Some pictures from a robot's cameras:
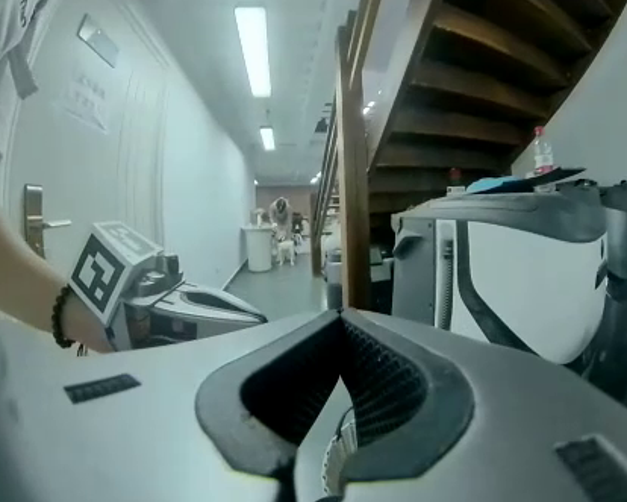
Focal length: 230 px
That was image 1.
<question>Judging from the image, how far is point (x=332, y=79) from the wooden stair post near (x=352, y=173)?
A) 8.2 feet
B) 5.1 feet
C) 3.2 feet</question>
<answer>B</answer>
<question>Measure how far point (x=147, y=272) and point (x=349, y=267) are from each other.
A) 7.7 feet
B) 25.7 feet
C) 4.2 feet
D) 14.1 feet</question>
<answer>C</answer>
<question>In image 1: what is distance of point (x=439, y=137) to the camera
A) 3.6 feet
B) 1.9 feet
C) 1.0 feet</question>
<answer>A</answer>
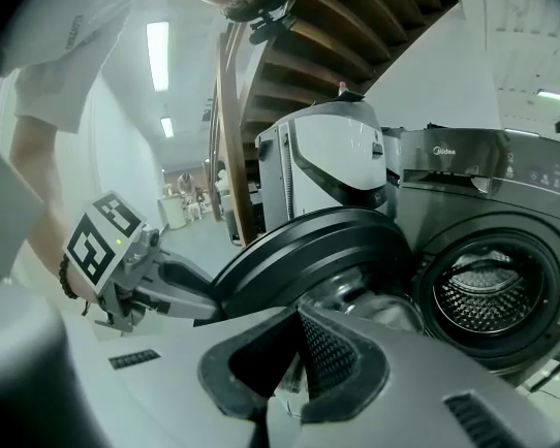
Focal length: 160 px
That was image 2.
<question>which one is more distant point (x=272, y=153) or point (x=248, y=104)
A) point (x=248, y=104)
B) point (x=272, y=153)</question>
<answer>A</answer>
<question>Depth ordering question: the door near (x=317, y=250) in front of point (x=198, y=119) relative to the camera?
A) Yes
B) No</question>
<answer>A</answer>
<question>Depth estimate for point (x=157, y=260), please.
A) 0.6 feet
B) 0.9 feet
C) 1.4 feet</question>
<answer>A</answer>
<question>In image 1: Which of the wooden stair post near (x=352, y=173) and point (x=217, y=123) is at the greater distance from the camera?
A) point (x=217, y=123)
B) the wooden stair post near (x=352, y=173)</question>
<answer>A</answer>
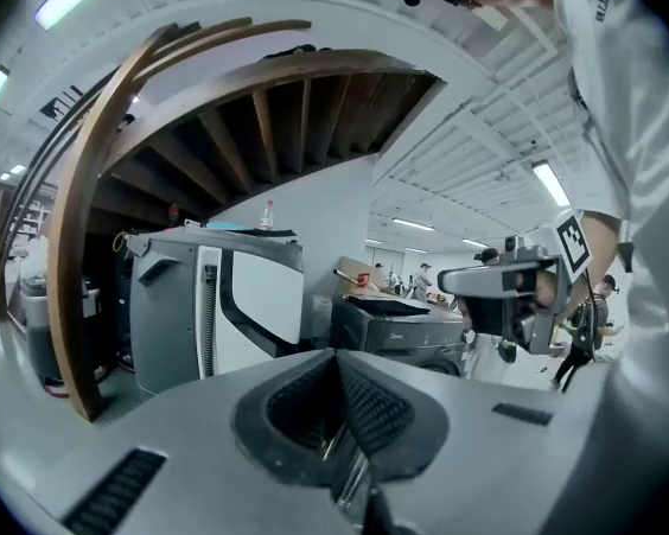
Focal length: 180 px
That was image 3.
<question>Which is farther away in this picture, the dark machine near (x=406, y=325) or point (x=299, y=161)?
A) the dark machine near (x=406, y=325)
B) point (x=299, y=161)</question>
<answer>B</answer>
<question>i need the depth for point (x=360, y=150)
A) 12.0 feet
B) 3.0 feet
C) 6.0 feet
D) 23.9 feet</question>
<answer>C</answer>
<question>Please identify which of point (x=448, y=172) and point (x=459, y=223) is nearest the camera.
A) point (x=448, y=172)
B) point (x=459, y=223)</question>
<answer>A</answer>
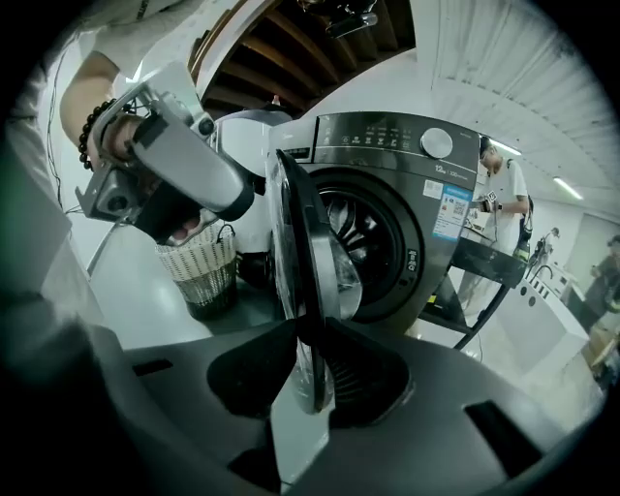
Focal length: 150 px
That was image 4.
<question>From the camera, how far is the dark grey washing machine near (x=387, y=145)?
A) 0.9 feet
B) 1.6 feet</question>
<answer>A</answer>
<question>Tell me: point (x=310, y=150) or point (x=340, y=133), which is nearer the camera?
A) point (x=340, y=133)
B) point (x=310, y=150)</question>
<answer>A</answer>
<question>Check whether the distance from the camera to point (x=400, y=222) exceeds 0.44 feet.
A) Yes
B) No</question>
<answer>A</answer>
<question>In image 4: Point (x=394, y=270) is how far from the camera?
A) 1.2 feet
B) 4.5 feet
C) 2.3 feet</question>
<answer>A</answer>
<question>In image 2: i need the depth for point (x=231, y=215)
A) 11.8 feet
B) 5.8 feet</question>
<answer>B</answer>
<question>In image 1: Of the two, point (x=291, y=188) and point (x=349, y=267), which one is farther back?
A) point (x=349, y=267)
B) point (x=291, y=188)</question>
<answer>B</answer>
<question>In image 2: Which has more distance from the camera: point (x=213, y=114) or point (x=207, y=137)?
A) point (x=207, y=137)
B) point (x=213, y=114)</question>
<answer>A</answer>
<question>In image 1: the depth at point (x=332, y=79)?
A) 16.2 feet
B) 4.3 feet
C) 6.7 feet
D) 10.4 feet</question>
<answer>C</answer>
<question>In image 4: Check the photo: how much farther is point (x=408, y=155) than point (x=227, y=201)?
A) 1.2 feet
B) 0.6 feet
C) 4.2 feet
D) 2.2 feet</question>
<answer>B</answer>
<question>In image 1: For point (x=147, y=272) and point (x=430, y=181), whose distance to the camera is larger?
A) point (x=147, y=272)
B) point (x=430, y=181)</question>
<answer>B</answer>
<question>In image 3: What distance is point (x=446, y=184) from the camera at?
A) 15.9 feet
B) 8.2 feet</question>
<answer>B</answer>
